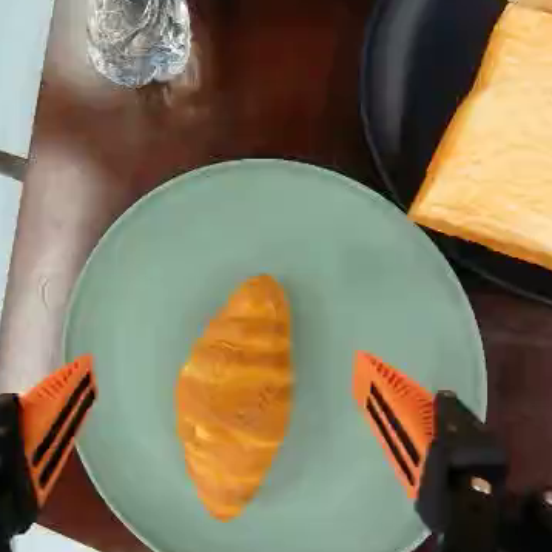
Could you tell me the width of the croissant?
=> 6.6 cm
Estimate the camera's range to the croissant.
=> 19.9 cm
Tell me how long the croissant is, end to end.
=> 13.0 cm
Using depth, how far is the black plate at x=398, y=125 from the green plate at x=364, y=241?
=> 7.1 cm
